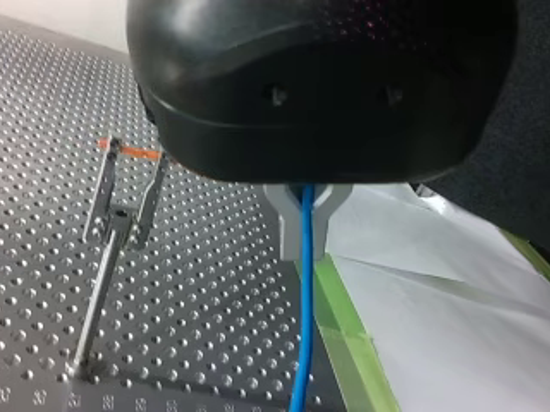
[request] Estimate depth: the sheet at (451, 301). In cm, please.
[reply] 59.6 cm
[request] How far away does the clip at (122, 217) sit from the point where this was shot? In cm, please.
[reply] 27.3 cm
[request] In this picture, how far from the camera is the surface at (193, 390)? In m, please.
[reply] 0.351 m
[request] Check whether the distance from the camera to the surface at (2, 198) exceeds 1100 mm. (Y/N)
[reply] N
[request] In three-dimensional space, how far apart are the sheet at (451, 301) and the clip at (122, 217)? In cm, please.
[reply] 44.0 cm
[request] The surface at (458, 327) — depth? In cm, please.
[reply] 55.2 cm
